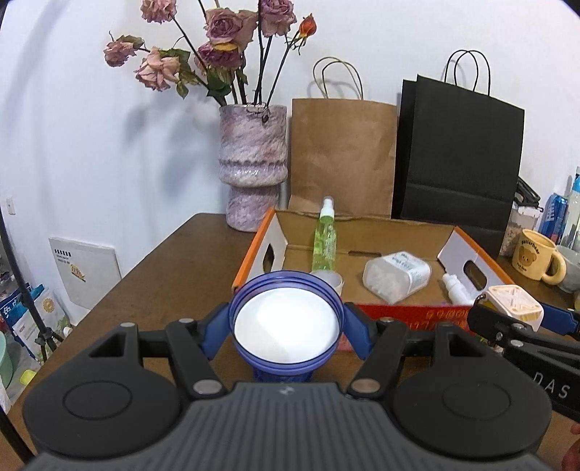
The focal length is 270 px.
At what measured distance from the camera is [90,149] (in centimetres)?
61.2

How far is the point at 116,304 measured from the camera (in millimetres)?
301

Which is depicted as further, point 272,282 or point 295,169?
point 295,169

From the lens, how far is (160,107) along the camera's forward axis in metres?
0.547

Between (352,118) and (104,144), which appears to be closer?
(352,118)

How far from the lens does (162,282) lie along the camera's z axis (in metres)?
0.357

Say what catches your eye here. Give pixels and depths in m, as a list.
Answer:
- green spray bottle (325,239): 0.384 m
- small white dropper bottle (455,288): 0.327 m
- brown wooden desk (174,275): 0.375 m
- brown paper bag (341,152): 0.482 m
- translucent white tub (397,277): 0.326 m
- black paper bag (460,152): 0.399 m

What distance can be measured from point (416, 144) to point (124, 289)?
522 mm

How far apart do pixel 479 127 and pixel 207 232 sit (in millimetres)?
564

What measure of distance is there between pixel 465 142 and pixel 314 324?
17.99 inches

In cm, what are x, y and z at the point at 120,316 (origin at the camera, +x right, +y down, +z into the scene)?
(-21.0, 9.3, 28.3)

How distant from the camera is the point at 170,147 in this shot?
0.588 meters

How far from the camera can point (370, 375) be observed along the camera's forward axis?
2.53 inches

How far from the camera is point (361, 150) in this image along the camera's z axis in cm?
47.1

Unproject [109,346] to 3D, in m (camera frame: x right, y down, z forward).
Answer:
(-0.062, 0.036, 0.074)

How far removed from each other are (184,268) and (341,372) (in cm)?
27.7

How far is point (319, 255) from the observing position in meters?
0.377

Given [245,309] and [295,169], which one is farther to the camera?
[295,169]
